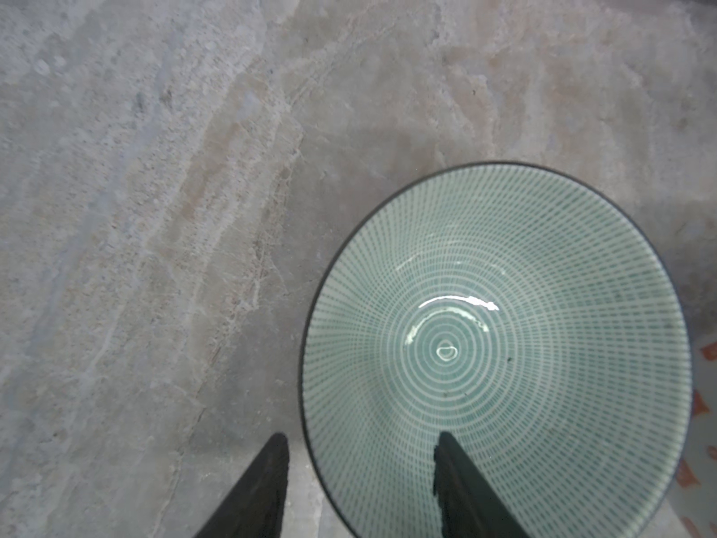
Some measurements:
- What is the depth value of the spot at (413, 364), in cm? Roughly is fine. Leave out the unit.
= 13
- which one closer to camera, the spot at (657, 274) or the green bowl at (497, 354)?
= spot at (657, 274)
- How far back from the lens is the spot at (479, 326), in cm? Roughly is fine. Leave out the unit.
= 13
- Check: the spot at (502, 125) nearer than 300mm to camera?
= yes
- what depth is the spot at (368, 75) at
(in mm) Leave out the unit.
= 143
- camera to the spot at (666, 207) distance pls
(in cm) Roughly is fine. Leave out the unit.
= 15
